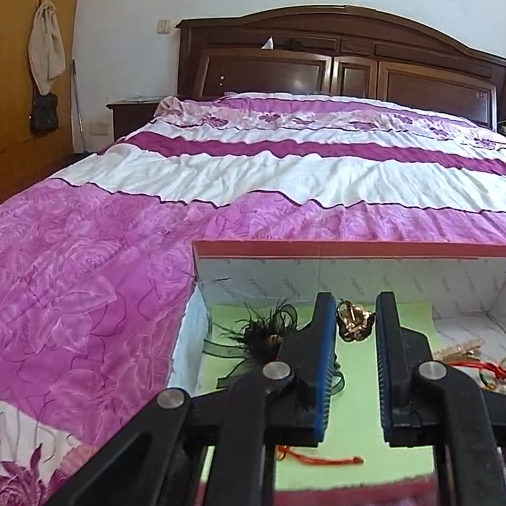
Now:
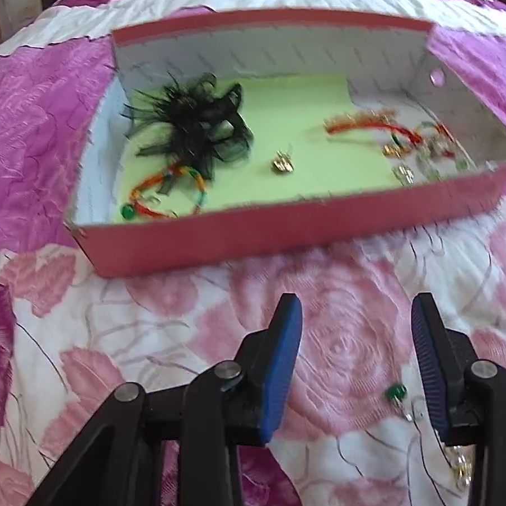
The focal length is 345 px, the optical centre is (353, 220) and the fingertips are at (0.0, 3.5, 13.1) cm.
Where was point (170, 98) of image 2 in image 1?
[259, 332]
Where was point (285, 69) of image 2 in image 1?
[371, 298]
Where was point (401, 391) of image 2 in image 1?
out of view
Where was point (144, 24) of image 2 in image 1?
[229, 240]
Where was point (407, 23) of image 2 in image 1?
[494, 251]
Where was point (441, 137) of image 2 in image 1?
out of view
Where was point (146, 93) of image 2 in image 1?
[230, 325]
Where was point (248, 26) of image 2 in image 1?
[338, 257]
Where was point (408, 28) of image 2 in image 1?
[495, 256]
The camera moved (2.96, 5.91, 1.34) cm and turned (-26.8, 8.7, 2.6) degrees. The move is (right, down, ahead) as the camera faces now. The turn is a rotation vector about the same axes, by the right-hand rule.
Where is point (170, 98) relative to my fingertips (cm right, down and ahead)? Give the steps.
Match in image 1: (259, 332)
Lens distortion: too large to triangulate
Depth by eye ≈ 20.3 cm
Right of the camera ≈ -12.6 cm
Down from the camera ≈ -8.4 cm
From the fingertips = (right, down, depth) - fingertips = (-12.6, -8.4, 20.3) - (0.0, 3.5, 13.1) = (-12.6, -11.9, 7.2) cm
Between the fingers? no
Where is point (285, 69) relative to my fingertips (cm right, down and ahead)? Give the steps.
Match in image 1: (371, 298)
Lens distortion: too large to triangulate
Depth by eye ≈ 27.0 cm
Right of the camera ≈ -5.8 cm
Down from the camera ≈ -12.9 cm
From the fingertips = (right, down, depth) - fingertips = (-5.8, -12.9, 27.0) - (0.0, 3.5, 13.1) = (-5.8, -16.4, 13.9) cm
Between the fingers? no
